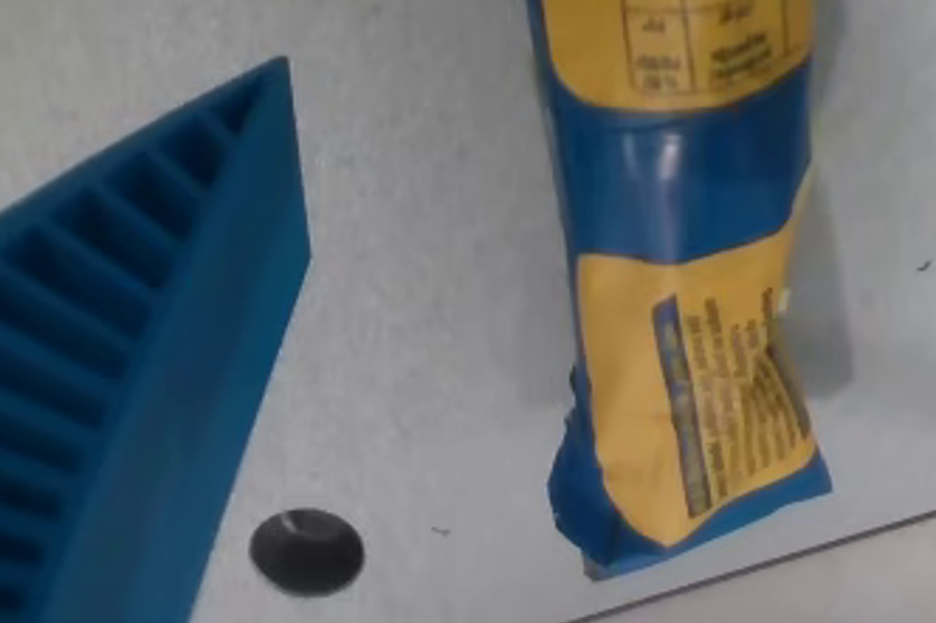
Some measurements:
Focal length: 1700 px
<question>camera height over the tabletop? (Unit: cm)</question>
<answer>21.1 centimeters</answer>
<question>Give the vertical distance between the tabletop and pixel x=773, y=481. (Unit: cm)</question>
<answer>2.6 centimeters</answer>
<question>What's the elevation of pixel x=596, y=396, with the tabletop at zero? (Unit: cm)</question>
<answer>2.7 centimeters</answer>
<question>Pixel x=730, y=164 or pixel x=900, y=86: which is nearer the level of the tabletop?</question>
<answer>pixel x=900, y=86</answer>
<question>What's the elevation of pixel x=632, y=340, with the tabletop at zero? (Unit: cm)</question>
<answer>3.0 centimeters</answer>
